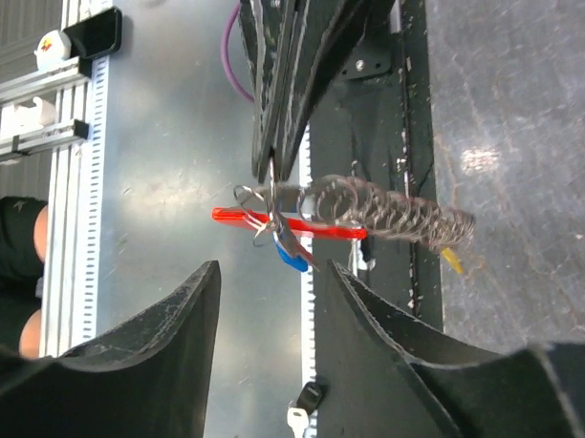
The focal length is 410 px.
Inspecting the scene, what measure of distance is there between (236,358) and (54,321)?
344 millimetres

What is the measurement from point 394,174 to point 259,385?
0.30 m

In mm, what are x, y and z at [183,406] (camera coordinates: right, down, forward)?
(-25, 43, 92)

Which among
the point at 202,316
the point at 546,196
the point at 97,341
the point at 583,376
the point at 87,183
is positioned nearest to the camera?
the point at 583,376

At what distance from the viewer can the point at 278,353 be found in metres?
0.50

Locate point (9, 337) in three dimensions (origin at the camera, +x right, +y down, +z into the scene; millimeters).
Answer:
(-535, 224, 749)

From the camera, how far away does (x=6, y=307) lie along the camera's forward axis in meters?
0.80

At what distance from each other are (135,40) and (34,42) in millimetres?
1837

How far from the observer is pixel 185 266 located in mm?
563

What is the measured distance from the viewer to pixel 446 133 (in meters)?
0.45

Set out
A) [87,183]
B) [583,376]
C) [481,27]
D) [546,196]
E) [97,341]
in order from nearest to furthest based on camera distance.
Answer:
[583,376]
[97,341]
[546,196]
[481,27]
[87,183]

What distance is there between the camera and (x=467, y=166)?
44.2 cm

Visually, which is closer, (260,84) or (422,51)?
(260,84)

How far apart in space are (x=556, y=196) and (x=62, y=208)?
69.6 cm

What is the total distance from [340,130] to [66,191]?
0.48 meters

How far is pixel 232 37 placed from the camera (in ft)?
1.90

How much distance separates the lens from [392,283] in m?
0.46

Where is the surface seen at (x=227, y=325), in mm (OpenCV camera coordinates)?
(-83, 138, 526)

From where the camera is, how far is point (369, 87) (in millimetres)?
492

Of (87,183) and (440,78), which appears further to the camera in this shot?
(87,183)

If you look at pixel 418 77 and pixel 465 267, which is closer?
pixel 465 267

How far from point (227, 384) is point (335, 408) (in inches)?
5.60

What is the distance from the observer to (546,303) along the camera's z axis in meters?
0.40
